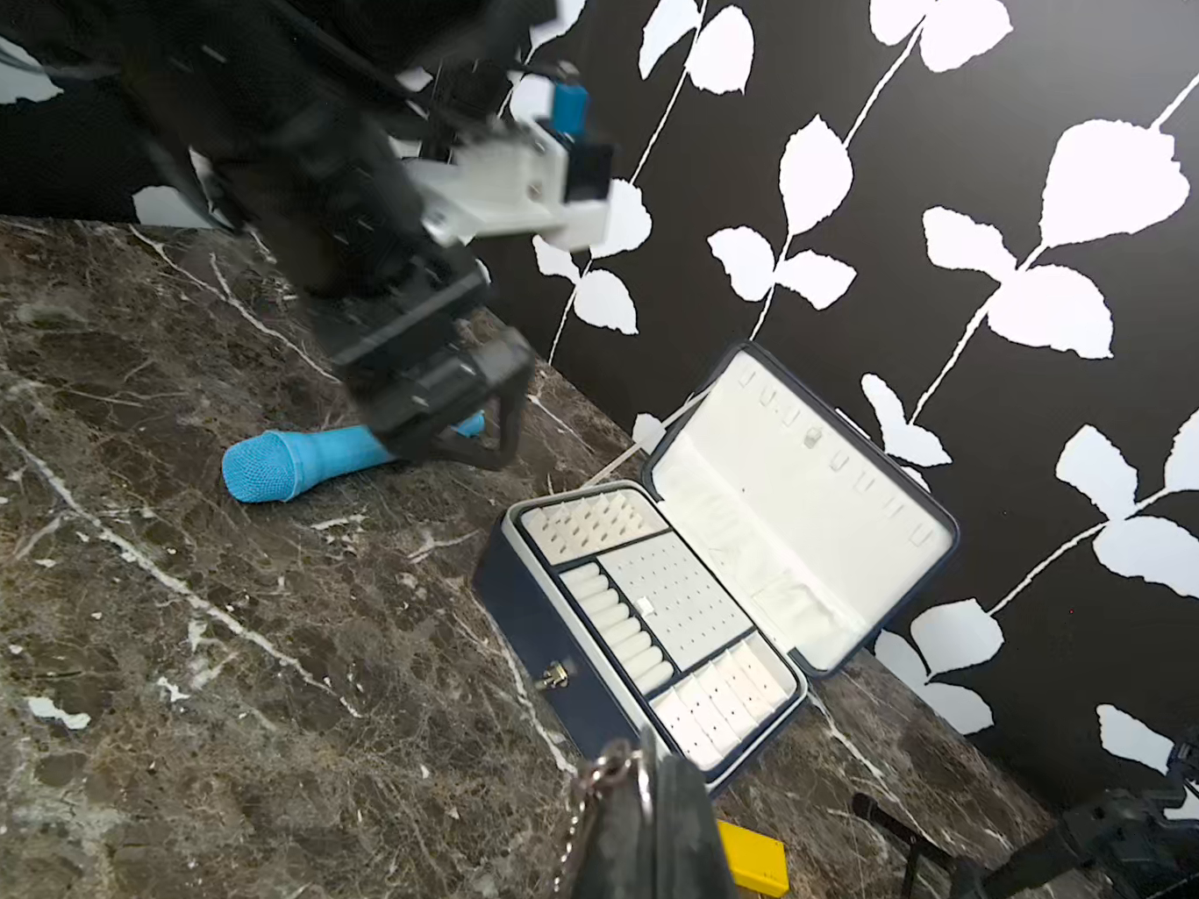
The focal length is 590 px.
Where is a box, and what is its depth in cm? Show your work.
Pixel: (681, 593)
Opposite edges: (553, 707), (851, 424)
Size in pixels = sqrt((851 - 553)^2 + (707 - 424)^2) = 411 px
Real size: about 30.6 cm
Distance from the camera = focal length * real size / size in pixels = 590 * 30.6 / 411 = 43.9 cm
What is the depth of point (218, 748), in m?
0.312
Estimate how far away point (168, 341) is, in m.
0.503
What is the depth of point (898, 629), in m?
0.655
